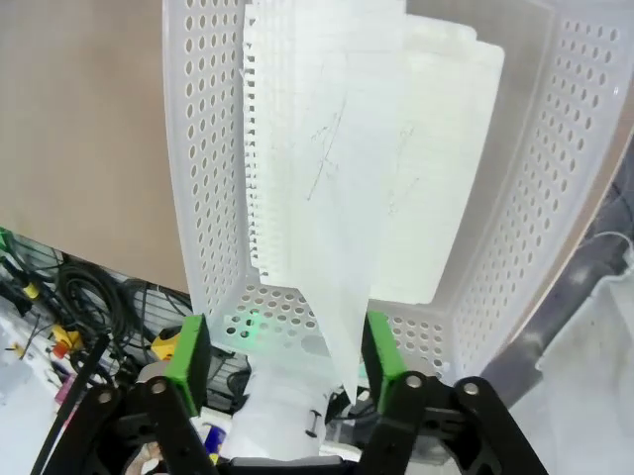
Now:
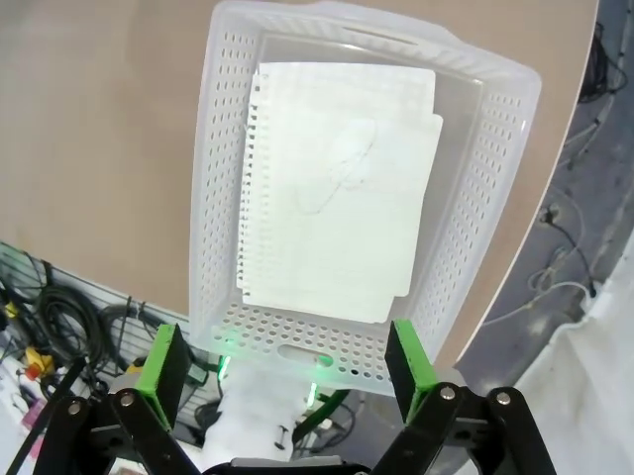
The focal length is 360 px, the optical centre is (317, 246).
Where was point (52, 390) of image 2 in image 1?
[81, 365]
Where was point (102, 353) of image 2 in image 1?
[126, 326]
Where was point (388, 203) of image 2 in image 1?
[435, 161]
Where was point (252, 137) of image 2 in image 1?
[251, 84]
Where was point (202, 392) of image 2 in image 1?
[233, 360]
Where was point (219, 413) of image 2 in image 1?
[246, 396]
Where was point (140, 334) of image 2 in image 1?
[163, 305]
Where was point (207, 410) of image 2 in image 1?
[239, 377]
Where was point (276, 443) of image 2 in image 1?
[307, 431]
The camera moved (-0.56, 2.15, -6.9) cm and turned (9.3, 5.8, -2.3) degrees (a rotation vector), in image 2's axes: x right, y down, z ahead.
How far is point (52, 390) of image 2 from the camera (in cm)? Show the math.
Match in image 1: (81, 365)
Lens distortion: too large to triangulate
Depth ≈ 71.4 cm
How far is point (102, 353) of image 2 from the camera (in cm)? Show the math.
Match in image 1: (126, 326)
Lens distortion: too large to triangulate
Depth ≈ 64.7 cm
